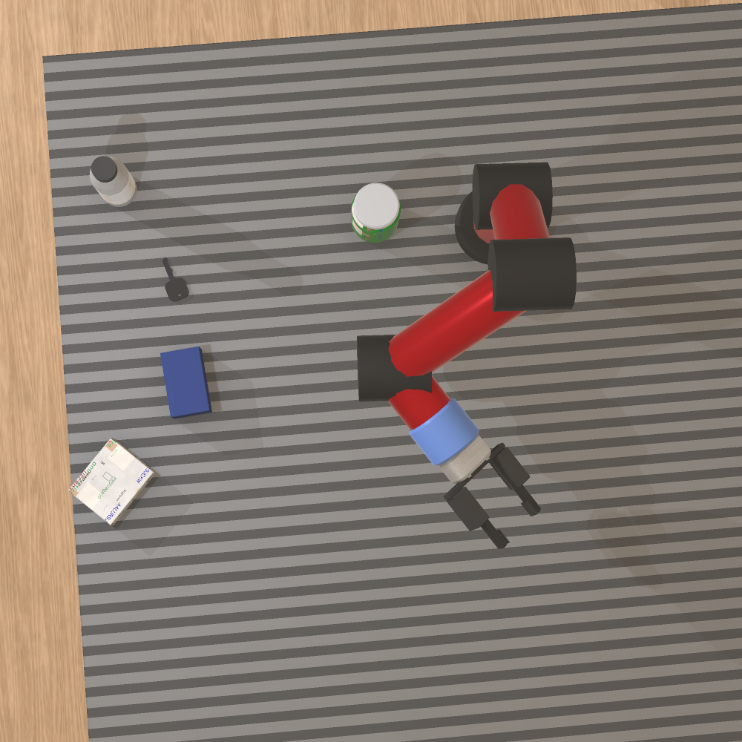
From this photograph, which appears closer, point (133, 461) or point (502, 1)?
point (133, 461)

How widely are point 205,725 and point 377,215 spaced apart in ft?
2.21

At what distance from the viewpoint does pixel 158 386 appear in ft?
5.73

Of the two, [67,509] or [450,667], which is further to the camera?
[67,509]

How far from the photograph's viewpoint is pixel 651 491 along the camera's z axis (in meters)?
1.75

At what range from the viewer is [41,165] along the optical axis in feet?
8.06

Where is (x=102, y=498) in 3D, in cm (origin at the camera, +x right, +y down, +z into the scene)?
(-33.7, 16.1, 170.6)

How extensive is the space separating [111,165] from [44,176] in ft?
2.80

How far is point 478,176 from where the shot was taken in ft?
5.10

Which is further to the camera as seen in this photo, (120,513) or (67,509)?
(67,509)

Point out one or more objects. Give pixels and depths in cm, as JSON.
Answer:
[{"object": "jar", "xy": [375, 212], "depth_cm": 167.5}, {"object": "block", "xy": [185, 382], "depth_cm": 171.2}]

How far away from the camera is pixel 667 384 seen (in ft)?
5.79

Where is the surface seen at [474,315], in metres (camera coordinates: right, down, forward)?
(0.112, -0.060, 1.471)

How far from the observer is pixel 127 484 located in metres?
1.71

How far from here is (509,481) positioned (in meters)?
1.61

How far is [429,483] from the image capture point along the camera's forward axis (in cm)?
174.6

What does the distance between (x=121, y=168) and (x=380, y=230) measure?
0.33m

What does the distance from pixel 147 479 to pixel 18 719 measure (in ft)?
2.88
